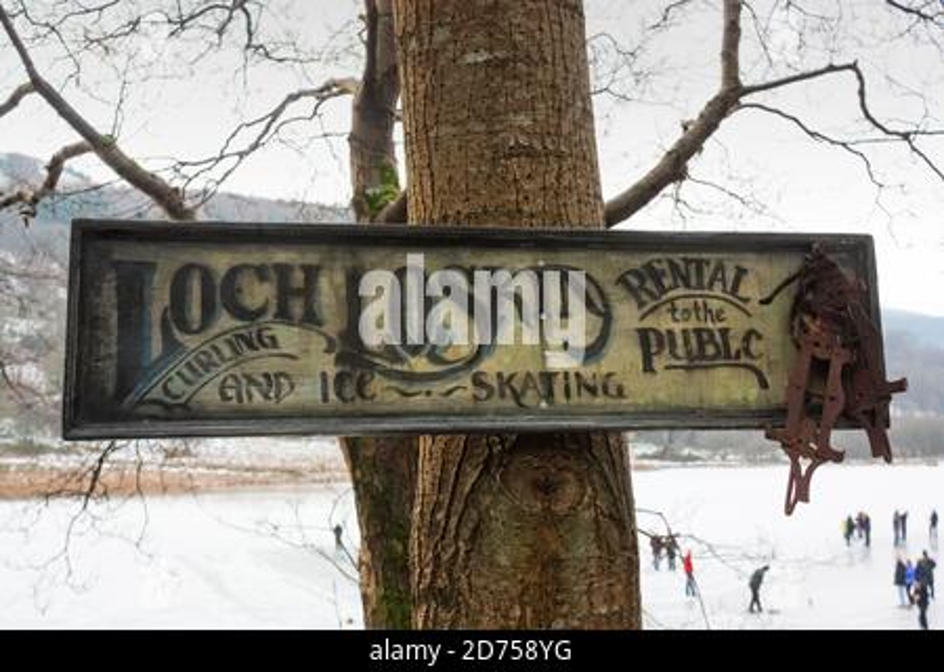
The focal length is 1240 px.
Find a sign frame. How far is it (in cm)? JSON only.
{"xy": [422, 238], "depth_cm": 171.0}
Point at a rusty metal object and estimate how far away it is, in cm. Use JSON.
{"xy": [833, 364], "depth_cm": 173.8}
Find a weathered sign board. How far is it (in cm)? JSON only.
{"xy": [437, 353], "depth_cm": 169.2}
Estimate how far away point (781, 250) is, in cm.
180.5
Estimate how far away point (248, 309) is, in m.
1.680
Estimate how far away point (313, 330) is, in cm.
168.4
